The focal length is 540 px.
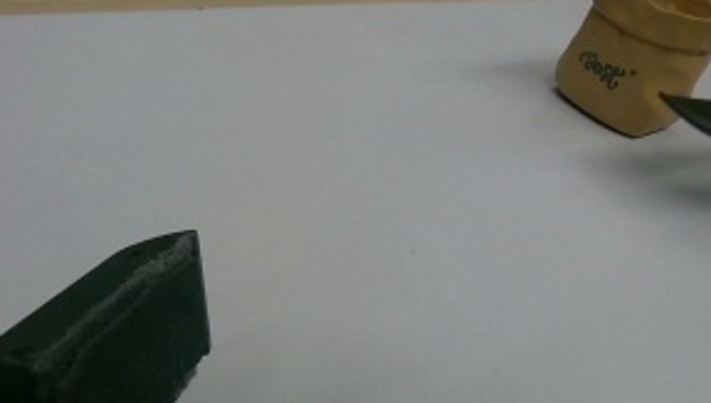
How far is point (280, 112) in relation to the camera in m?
0.288

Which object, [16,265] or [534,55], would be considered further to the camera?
[534,55]

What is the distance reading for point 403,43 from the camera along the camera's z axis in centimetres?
38.0

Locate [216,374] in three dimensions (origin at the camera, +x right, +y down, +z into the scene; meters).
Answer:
(-0.042, 0.053, 0.168)

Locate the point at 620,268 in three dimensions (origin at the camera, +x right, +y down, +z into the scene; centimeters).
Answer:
(11.7, 2.9, 22.4)

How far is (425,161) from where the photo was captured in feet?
0.885

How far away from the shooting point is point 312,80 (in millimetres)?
319

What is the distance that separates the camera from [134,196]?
8.91 inches

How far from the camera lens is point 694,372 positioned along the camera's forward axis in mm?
185

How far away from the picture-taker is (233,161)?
25.1cm

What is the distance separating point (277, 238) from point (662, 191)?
0.208 m

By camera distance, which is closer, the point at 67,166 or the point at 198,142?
the point at 67,166

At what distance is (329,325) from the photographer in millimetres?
186

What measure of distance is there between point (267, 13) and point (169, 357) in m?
0.344

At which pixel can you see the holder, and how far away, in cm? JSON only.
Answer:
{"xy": [640, 55], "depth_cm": 28.7}

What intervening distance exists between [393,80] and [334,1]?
13.1 cm

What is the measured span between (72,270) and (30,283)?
0.040 ft

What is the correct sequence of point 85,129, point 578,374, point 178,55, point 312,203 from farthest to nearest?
point 178,55 → point 85,129 → point 312,203 → point 578,374
